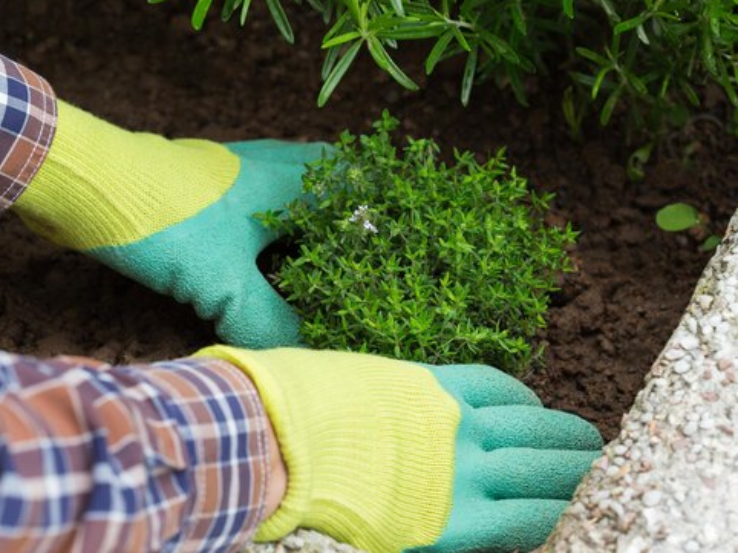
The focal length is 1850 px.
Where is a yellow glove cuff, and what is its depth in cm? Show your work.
Position in the image: (120, 183)
Edges: (17, 199), (238, 169)
Size in pixels = √((238 - 17)² + (199 - 169)²) = 223 px
True size ≈ 11.8 cm
Depth = focal length · true size / size in pixels = 1850 · 11.8 / 223 = 97.9 cm
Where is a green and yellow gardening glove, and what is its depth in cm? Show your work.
Position in the image: (173, 215)
Edges: (48, 157), (296, 316)
Size in pixels = √((296 - 48)² + (316 - 157)²) = 295 px
True size ≈ 15.5 cm
Depth = focal length · true size / size in pixels = 1850 · 15.5 / 295 = 97.2 cm
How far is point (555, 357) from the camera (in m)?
0.998
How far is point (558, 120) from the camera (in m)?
1.109
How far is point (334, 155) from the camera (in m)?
0.981
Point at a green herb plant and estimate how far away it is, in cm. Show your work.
Position in the image: (420, 253)
Edges: (261, 216), (555, 284)
Size in pixels = √((555 - 261)² + (284 - 216)²) = 302 px
True size ≈ 15.3 cm
Depth = focal length · true size / size in pixels = 1850 · 15.3 / 302 = 93.7 cm
